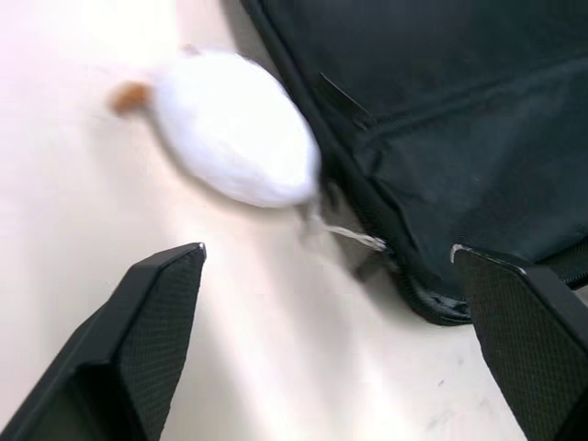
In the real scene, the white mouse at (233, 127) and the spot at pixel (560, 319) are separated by 14cm, point to point.
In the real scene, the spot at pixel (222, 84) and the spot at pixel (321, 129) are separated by 5cm, point to point.
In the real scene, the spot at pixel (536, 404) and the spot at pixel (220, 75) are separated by 17cm, point to point.
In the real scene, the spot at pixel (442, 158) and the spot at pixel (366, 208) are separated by 4cm, point to point.
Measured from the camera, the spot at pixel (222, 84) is 17cm away.
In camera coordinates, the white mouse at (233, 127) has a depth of 17cm.
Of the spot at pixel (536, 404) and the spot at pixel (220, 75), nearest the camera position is the spot at pixel (536, 404).
